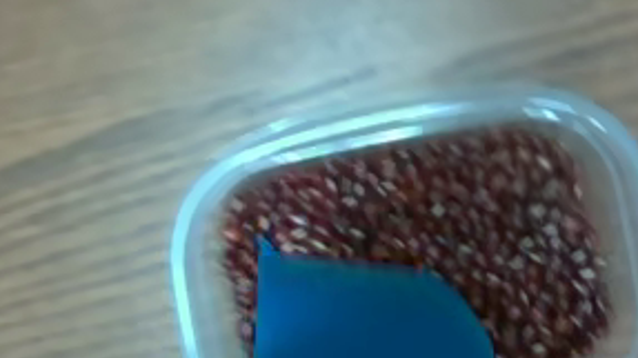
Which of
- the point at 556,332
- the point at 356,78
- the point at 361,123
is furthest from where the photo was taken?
the point at 356,78

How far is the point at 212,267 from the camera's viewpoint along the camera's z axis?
263 mm

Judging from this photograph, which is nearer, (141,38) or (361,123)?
(361,123)

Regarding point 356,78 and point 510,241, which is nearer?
point 510,241

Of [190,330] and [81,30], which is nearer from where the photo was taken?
[190,330]

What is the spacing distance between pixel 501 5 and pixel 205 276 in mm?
163

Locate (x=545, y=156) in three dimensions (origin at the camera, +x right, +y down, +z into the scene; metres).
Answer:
(0.080, -0.008, 0.261)

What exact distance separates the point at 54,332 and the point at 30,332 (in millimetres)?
12

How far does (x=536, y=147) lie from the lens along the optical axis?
261 millimetres

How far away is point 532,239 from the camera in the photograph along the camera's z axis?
266 millimetres

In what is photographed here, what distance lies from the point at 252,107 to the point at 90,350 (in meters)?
0.132

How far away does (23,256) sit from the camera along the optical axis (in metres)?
0.321

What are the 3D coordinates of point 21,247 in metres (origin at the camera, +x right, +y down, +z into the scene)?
(-0.136, 0.032, 0.321)

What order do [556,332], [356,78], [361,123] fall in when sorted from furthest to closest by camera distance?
[356,78]
[556,332]
[361,123]

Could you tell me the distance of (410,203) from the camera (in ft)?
0.892

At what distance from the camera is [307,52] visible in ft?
1.011

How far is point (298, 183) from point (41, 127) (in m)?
0.130

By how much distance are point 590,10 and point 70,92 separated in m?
0.224

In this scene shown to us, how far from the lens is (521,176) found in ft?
0.867

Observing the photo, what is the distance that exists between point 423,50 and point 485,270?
3.76 inches

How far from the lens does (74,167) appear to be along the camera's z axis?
318 millimetres

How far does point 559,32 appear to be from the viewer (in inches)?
11.82

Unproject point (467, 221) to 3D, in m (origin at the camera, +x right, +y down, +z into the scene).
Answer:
(0.055, 0.016, 0.270)
